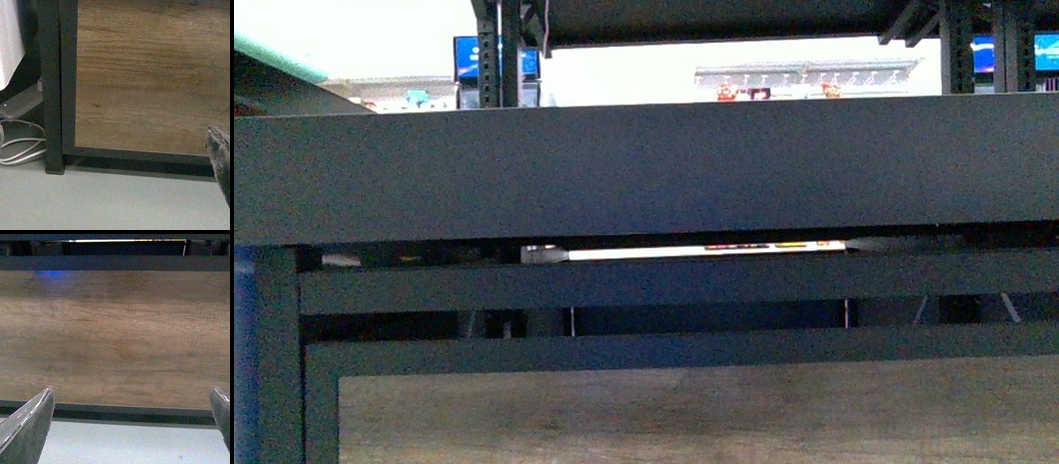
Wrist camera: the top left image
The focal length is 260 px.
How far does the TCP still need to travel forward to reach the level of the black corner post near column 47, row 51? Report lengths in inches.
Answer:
14.2
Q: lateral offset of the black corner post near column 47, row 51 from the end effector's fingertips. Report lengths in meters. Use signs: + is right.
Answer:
-0.072
